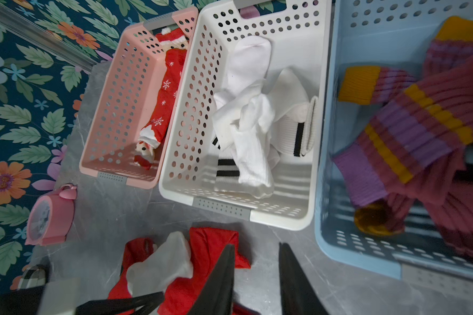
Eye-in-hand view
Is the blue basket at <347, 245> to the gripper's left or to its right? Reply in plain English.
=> Right for the blue basket at <347, 245>.
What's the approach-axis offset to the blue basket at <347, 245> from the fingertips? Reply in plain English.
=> Around 2.0 inches to go.
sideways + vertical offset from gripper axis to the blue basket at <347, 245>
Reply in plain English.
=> Move 3.5 inches to the right and 2.4 inches down.
